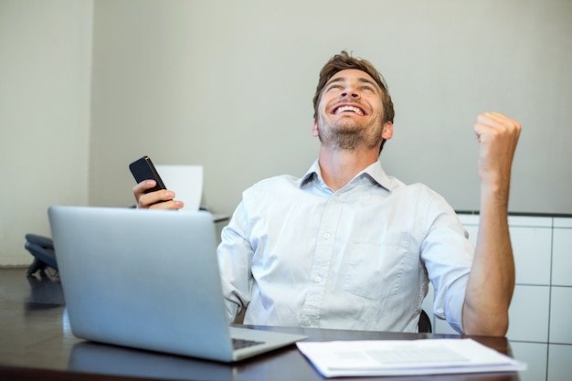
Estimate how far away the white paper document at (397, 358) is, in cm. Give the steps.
Endpoints: (307, 359), (505, 355)
Real size: about 28.6 cm
Size in the image = sqrt((505 - 307)^2 + (359 - 355)^2) = 198 px
Focal length: about 620 px
Distance from the camera = focal length * real size / size in the image = 620 * 28.6 / 198 = 89.6 cm
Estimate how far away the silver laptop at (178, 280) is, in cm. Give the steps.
Endpoints: (70, 327), (304, 336)
Real size: about 35.0 cm
Size in the image = sqrt((304 - 70)^2 + (336 - 327)^2) = 234 px
Distance from the camera = focal length * real size / size in the image = 620 * 35.0 / 234 = 92.7 cm
